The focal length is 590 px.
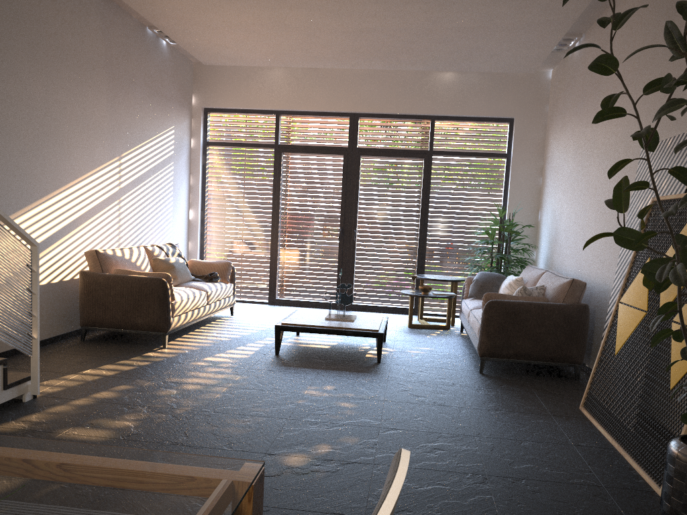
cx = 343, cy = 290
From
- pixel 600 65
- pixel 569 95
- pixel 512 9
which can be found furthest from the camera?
pixel 569 95

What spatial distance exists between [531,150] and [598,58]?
5633mm

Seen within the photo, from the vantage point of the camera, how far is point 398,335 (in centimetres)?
711

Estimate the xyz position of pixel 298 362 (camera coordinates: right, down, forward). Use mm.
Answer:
(-411, 666, 5475)

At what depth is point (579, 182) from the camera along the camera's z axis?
6.47 meters

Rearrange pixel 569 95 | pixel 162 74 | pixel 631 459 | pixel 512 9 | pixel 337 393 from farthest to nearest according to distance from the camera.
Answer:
pixel 162 74 → pixel 569 95 → pixel 512 9 → pixel 337 393 → pixel 631 459

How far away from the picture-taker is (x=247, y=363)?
5.34 meters

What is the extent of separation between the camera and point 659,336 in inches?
112

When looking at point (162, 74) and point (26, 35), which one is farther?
point (162, 74)

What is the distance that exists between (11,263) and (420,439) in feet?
8.97

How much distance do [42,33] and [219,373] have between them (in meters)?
3.42

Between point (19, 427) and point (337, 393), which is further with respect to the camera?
point (337, 393)

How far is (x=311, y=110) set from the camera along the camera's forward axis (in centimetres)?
865

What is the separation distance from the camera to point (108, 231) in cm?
664

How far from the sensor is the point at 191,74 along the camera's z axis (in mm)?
8730

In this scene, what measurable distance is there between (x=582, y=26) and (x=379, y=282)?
4258 millimetres

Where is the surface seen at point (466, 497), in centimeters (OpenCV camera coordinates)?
(60, 101, 288)

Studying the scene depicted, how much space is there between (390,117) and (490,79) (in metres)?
1.47

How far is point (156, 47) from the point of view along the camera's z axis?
753cm

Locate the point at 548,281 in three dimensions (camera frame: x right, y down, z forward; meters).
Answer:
(2.00, -0.08, 5.81)

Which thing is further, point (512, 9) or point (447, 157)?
point (447, 157)

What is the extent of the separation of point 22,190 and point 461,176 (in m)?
5.77

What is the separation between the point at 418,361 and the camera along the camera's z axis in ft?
18.9
